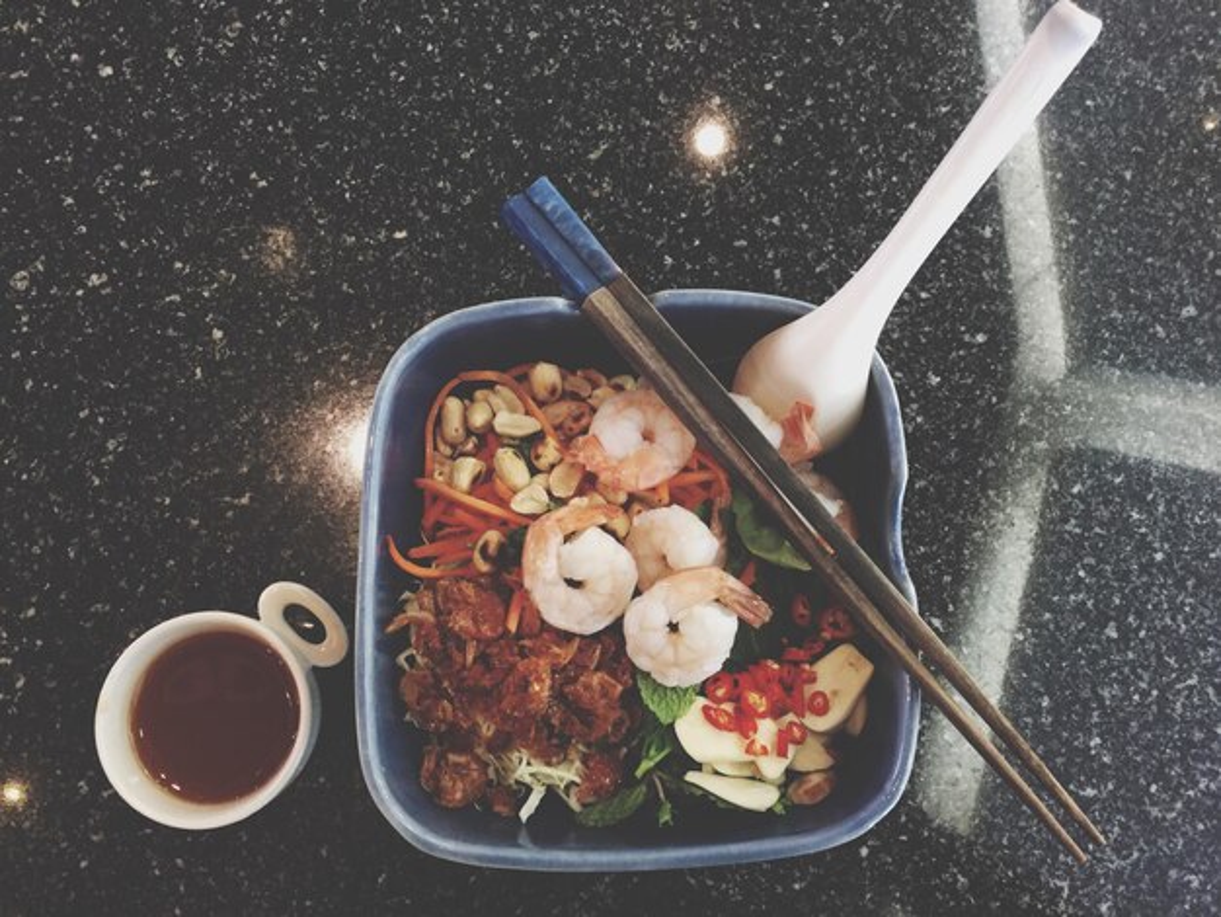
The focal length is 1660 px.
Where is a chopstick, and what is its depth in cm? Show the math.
Position in the image: (769, 484)
Opposite edges: (523, 198), (1102, 841)
Apparent size = sqrt((1102 - 523)^2 + (841 - 198)^2) = 865 px
Real size: about 23.0 cm
Depth = focal length * real size / apparent size = 1660 * 23.0 / 865 = 44.1 cm
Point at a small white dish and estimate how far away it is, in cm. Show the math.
Position in the image: (180, 631)
Opposite edges: (116, 787), (330, 607)
Apparent size = sqrt((330 - 116)^2 + (787 - 607)^2) = 280 px
Real size: about 7.9 cm
Depth = focal length * real size / apparent size = 1660 * 7.9 / 280 = 46.8 cm
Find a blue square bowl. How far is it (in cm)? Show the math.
Position in the image: (387, 584)
Opposite edges: (469, 311), (738, 861)
Apparent size = sqrt((738 - 469)^2 + (861 - 311)^2) = 612 px
Real size: about 16.8 cm
Depth = focal length * real size / apparent size = 1660 * 16.8 / 612 = 45.6 cm
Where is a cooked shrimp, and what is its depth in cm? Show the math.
Position in the image: (689, 625)
Opposite edges: (630, 656), (749, 590)
Apparent size = sqrt((749 - 630)^2 + (656 - 590)^2) = 136 px
Real size: about 3.6 cm
Depth = focal length * real size / apparent size = 1660 * 3.6 / 136 = 43.9 cm
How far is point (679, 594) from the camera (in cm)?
43.6
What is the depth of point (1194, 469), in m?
0.525
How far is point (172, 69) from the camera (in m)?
0.529
